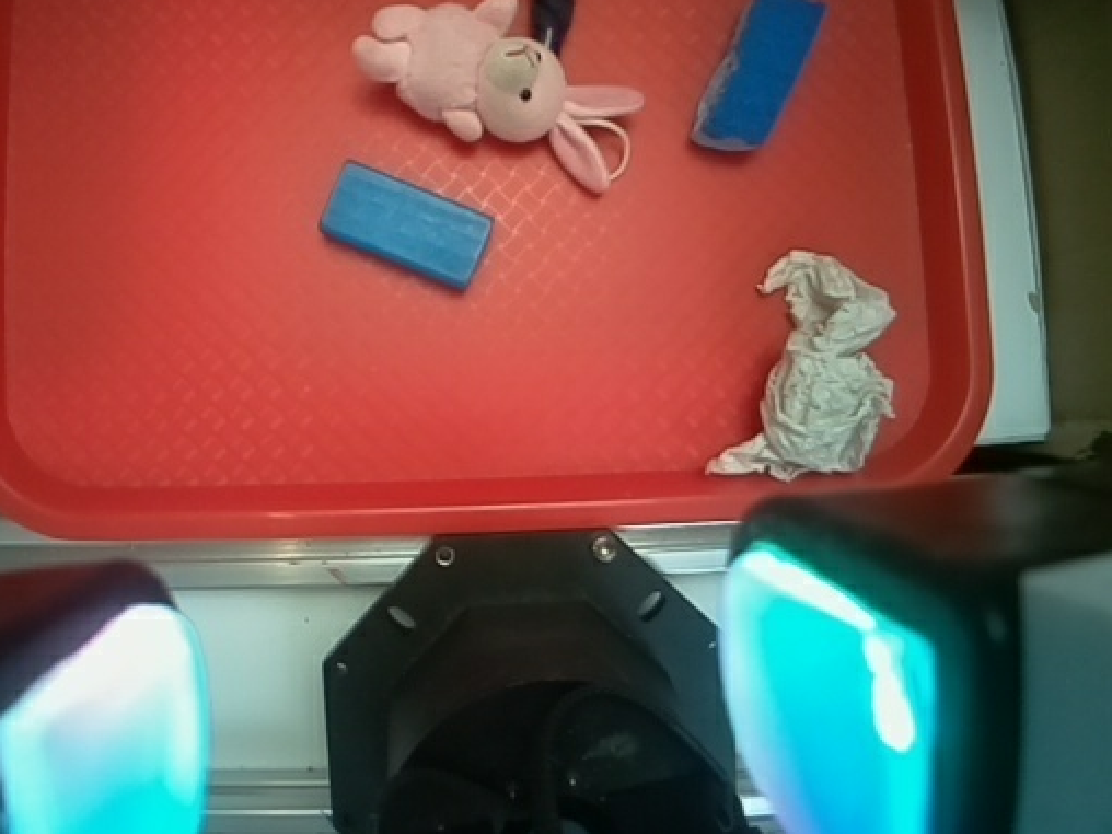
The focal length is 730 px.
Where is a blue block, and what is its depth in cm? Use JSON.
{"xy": [406, 224], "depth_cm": 28.5}
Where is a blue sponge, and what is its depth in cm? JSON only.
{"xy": [760, 71], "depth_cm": 28.7}
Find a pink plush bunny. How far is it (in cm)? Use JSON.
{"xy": [484, 77], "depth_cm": 27.2}
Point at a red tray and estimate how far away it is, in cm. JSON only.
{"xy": [134, 406], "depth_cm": 29.1}
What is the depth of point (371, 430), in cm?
29.1
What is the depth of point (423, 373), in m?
0.292
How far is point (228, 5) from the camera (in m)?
0.301
